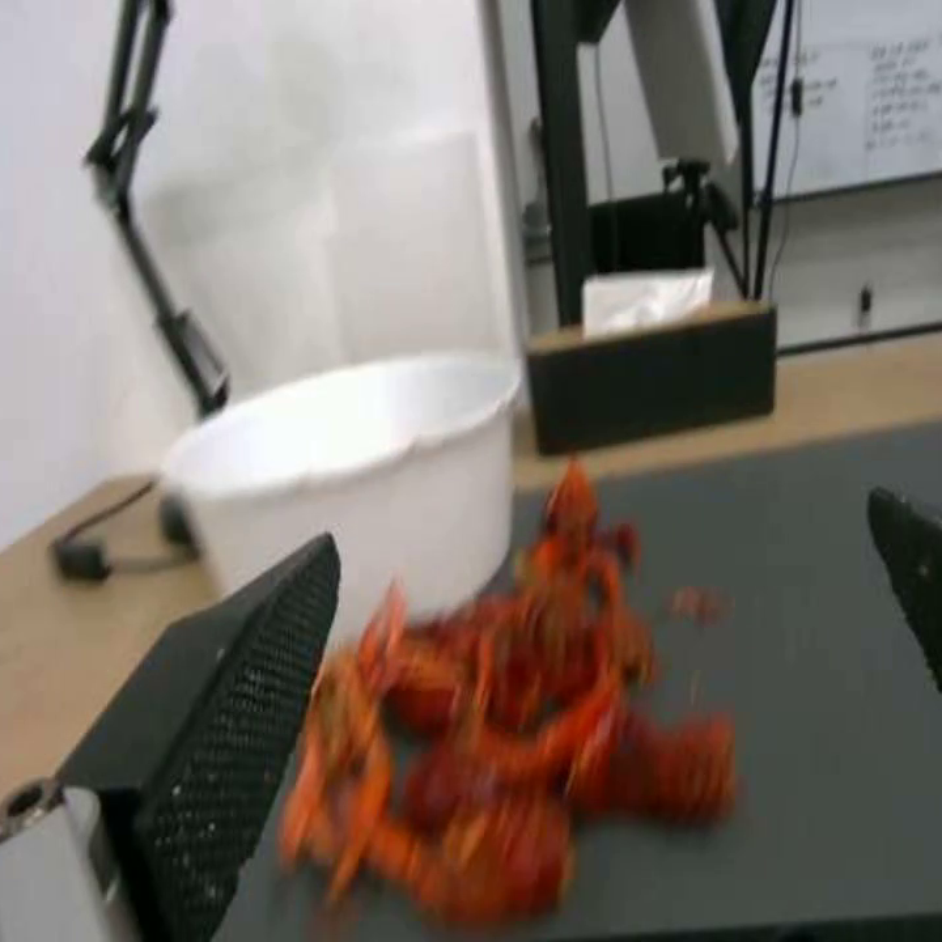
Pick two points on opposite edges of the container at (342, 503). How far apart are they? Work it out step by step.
Real size ≈ 18.5 cm
Endpoints: (201, 546), (511, 453)
Size in the image = √((511 - 201)² + (546 - 453)²) = 324 px
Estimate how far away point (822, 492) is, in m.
0.455
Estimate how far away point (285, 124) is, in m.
0.666
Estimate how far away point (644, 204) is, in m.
2.533
